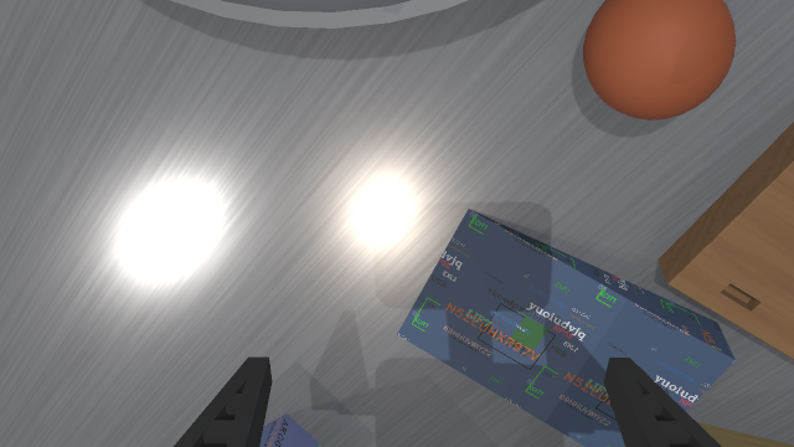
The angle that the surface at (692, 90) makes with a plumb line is 61°.
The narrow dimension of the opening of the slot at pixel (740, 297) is 5 mm.
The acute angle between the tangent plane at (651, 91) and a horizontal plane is 23°.
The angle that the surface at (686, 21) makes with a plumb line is 54°.
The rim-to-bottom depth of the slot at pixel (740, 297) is 5 mm.
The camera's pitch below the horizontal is 60°.
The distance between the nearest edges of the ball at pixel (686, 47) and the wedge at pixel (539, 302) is 61 mm.
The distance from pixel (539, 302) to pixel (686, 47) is 111 mm.
